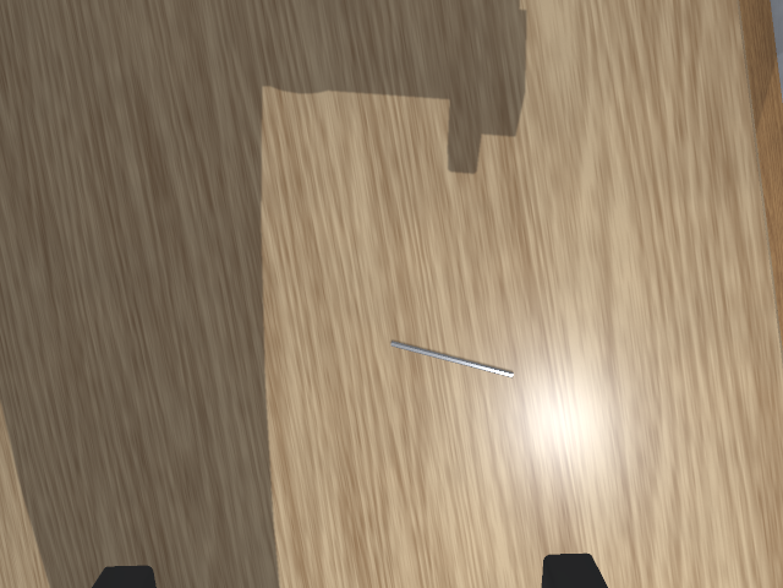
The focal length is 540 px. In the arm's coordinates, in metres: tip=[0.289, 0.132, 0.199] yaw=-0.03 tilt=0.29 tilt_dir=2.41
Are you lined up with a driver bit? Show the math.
Driver bit: at (452, 359)
Going straight down, the gripper lands at: (449, 362)
Offset right in the image ≈ 0.002 m
Offset up in the image ≈ 0.003 m
Image right, in the arm's axes = (cos(yaw), sin(yaw)) = (cos(-0.03), sin(-0.03)) = (1.000, -0.030)
Image up, in the arm's axes = (-sin(yaw), cos(yaw)) = (0.030, 1.000)
Move = offset right * image right + offset up * image up = 0.002 * (1.000, -0.030) + 0.003 * (0.030, 1.000) = (0.002, 0.003) m
New position = tip + move = (0.289, 0.132) + (0.002, 0.003) = (0.291, 0.135) m
Distance to move = sqrt(0.002^2 + 0.003^2) = 0.004 m
Lined up (within 0.02 m)? 0.004 < 0.02, so yes
